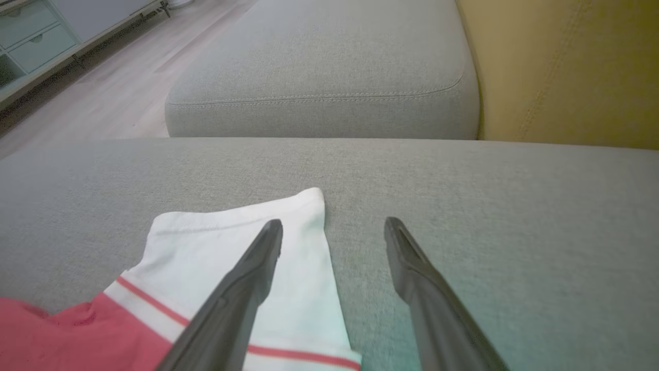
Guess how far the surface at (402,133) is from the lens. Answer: 36.8 centimeters.
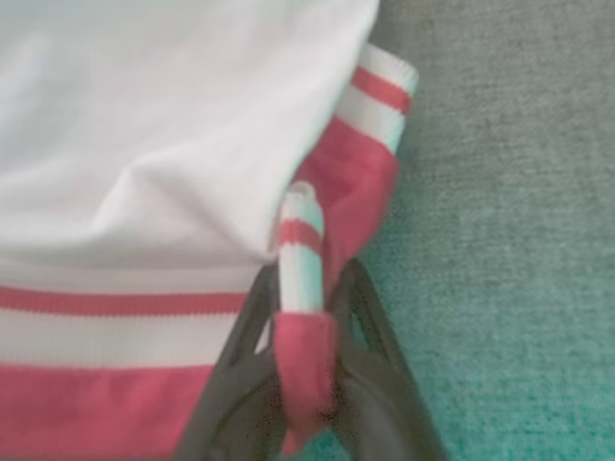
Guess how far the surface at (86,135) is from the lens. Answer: 11.1 centimeters.
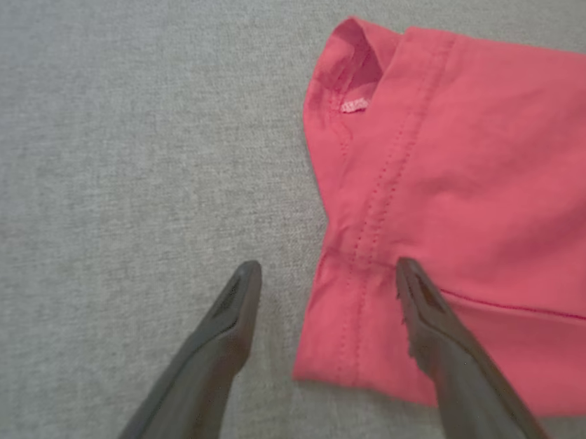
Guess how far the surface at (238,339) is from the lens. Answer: 8.0 centimeters.
